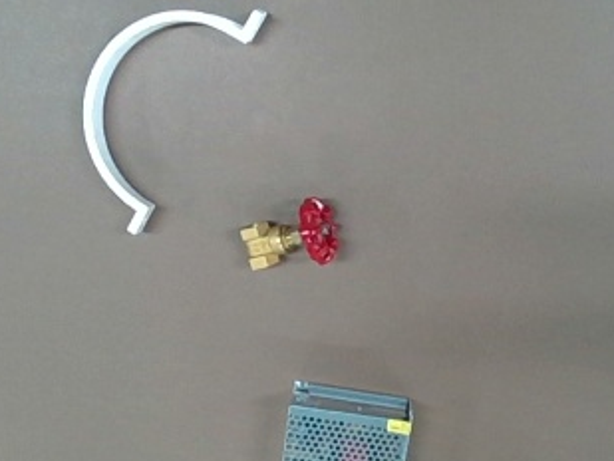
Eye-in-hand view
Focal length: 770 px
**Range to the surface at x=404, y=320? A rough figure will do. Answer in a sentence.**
The z-distance from the camera to the surface at x=404, y=320 is 63 cm.

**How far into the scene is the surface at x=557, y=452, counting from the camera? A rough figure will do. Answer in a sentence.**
The z-distance from the camera to the surface at x=557, y=452 is 64 cm.

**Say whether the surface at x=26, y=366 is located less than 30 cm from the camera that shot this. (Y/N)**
N

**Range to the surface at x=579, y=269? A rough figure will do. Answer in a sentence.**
The distance between the lens and the surface at x=579, y=269 is 61 cm.

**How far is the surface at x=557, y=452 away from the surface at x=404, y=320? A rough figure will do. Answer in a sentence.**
The segment joining the surface at x=557, y=452 and the surface at x=404, y=320 has a length of 17 cm.

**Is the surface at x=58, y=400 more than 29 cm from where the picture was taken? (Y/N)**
Y

